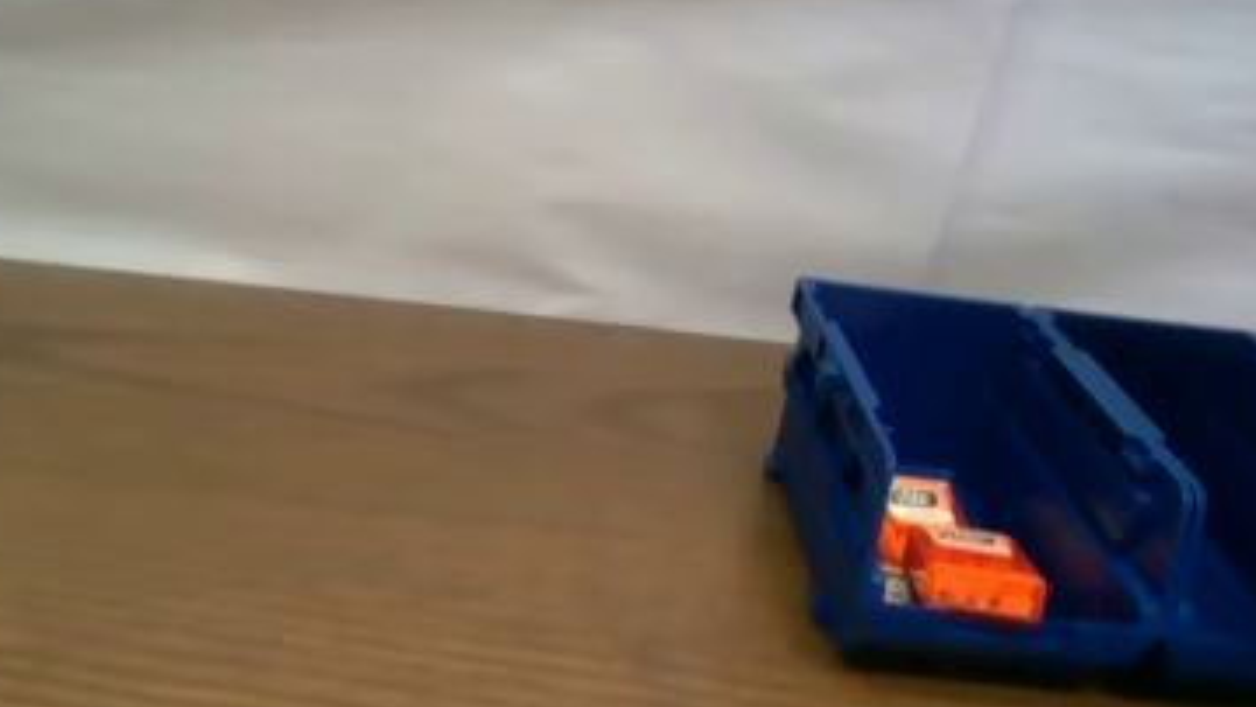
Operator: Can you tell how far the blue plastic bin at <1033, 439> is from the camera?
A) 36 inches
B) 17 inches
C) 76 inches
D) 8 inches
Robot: B
